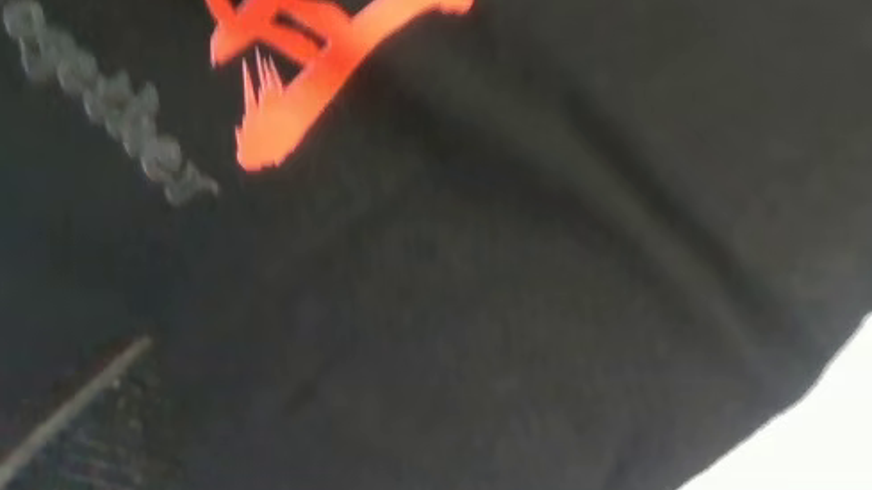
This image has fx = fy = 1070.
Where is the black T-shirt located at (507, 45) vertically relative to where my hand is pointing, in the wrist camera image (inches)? Up 0.1 inches
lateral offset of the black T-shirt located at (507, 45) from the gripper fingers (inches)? Left 0.6 inches
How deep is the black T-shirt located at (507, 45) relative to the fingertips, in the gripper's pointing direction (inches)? 3.9 inches
